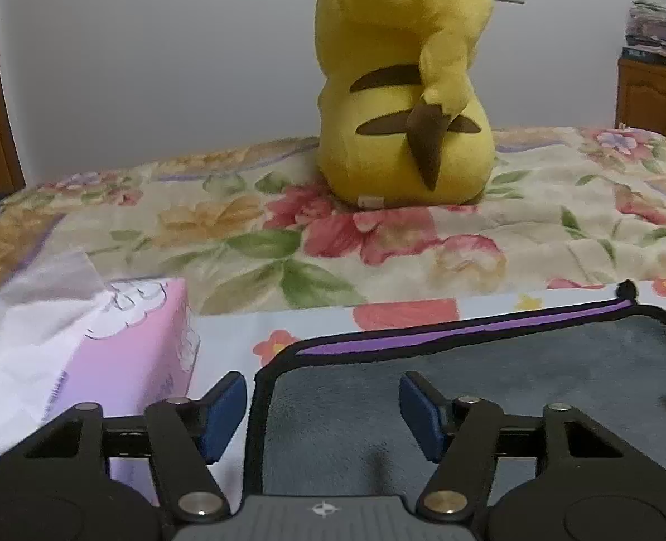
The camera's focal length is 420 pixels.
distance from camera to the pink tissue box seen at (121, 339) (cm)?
The range from the camera to the pink tissue box seen at (121, 339) is 18.6 cm.
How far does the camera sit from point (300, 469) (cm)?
The depth of point (300, 469) is 17.2 cm.
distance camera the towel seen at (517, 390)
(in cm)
The towel seen at (517, 390) sits 21.0 cm from the camera.
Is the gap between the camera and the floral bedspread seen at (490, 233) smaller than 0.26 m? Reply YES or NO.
NO
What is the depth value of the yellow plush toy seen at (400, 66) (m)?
Seen from the camera, the yellow plush toy seen at (400, 66) lies at a depth of 0.436 m.
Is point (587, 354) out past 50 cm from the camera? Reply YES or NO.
NO
